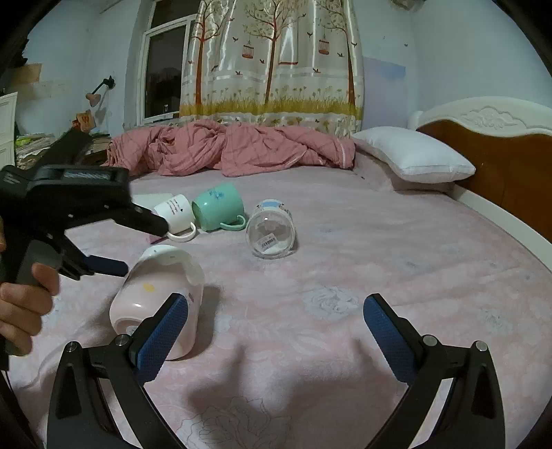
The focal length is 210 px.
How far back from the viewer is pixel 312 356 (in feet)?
0.565

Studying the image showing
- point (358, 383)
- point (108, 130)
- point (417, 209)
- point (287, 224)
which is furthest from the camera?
point (108, 130)

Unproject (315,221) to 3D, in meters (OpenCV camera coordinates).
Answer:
(0.089, -0.027, 0.485)

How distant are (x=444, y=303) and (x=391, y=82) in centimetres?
150.4

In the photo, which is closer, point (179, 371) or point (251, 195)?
point (179, 371)

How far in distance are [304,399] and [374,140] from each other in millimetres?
1040

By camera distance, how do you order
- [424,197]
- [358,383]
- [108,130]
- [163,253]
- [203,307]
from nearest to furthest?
1. [358,383]
2. [163,253]
3. [203,307]
4. [424,197]
5. [108,130]

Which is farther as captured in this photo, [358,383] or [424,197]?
[424,197]

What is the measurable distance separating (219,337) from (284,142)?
1.047 m

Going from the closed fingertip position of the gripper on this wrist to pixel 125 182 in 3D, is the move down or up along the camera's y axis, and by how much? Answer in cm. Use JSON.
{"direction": "up", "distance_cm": 7.4}

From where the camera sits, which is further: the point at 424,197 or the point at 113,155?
the point at 113,155

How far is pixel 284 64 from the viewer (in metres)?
1.012

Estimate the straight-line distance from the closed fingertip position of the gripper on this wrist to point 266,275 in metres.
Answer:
0.178

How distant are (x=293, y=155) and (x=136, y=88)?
5.255 feet

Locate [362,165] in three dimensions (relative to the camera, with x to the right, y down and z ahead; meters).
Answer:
(0.458, -0.367, 1.040)

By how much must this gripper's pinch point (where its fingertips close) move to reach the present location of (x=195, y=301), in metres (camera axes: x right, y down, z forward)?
(-0.076, 0.025, 0.047)

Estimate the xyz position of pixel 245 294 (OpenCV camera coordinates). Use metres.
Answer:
(-0.040, 0.078, 0.262)

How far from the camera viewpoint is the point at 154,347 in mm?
67

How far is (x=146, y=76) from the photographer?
1224mm

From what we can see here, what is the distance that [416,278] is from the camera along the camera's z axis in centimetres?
27.5

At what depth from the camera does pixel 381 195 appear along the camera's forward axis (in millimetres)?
695

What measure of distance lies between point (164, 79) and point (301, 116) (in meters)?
1.242

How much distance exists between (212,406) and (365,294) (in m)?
0.223

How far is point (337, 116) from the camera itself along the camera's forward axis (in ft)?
3.685

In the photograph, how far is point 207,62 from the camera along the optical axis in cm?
102.5

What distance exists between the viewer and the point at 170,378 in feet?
0.462

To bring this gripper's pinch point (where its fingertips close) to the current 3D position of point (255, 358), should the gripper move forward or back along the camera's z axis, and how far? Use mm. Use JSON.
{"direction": "forward", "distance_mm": 42}
